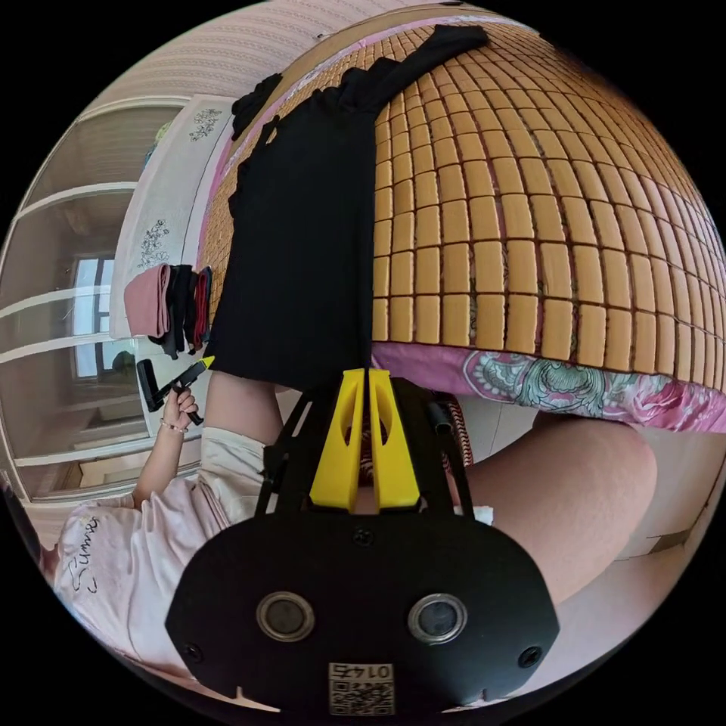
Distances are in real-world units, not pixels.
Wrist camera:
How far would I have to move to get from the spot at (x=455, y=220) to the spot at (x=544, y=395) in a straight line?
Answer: 139mm
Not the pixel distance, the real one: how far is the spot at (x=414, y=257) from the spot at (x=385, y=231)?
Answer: 41mm
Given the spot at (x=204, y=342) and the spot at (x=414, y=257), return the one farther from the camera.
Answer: The spot at (x=204, y=342)
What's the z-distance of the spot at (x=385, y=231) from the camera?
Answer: 161mm
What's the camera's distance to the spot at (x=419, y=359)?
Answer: 168mm
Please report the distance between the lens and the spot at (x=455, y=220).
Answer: 121mm
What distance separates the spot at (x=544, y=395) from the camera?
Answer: 117mm
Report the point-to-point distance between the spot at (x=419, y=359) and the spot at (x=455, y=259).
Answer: 82mm
